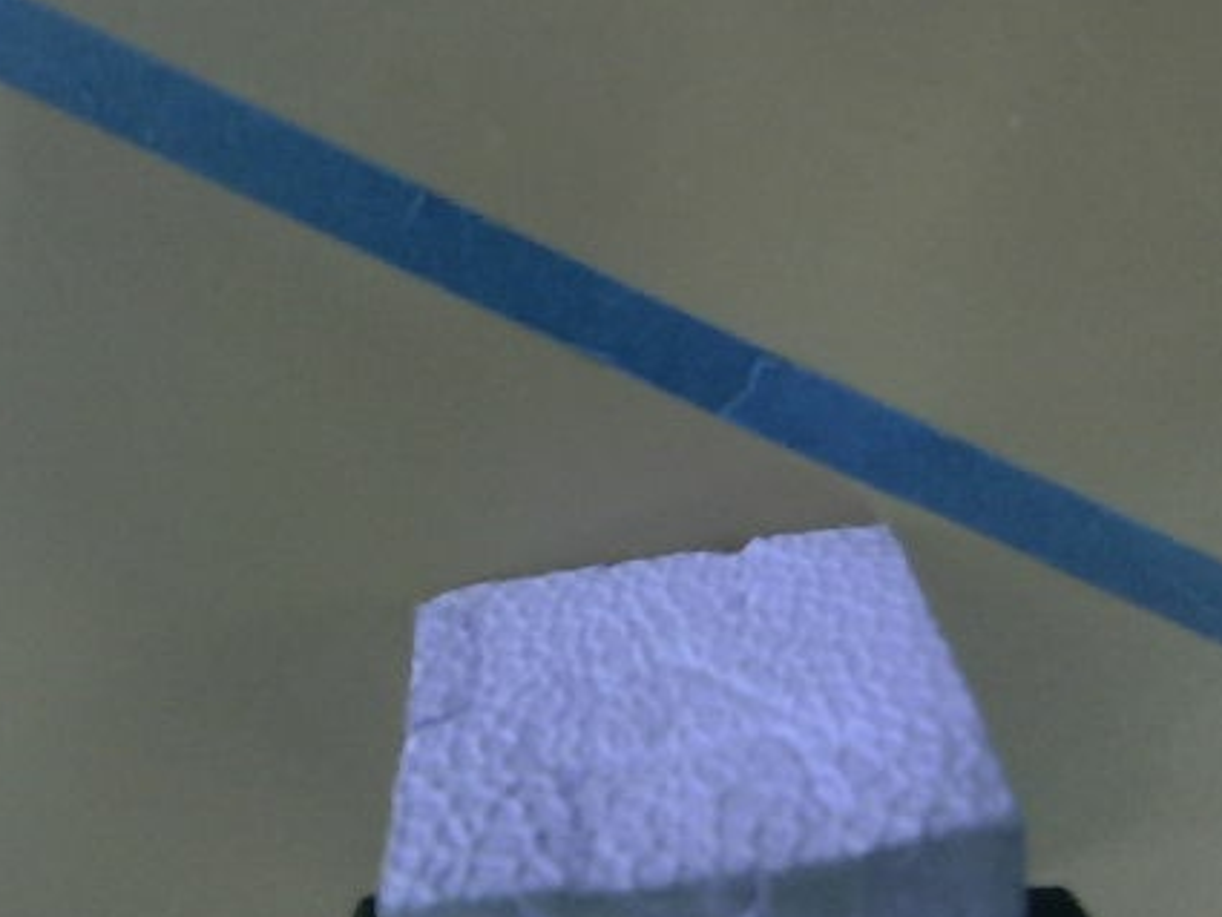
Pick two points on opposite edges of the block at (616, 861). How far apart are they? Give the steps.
Physical span ≈ 5.7 cm
Opposite edges: (381, 875), (1021, 839)
Apparent span = √((1021 - 381)² + (875 - 839)²) = 641 px
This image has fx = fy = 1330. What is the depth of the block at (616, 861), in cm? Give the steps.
Depth = focal length · physical span / apparent span = 1330 · 5.7 / 641 = 11.8 cm
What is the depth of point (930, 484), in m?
0.165
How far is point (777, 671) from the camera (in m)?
0.138
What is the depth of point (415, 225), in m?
0.151
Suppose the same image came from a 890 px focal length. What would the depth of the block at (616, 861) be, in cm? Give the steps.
Depth = focal length · physical span / apparent span = 890 · 5.7 / 641 = 7.9 cm
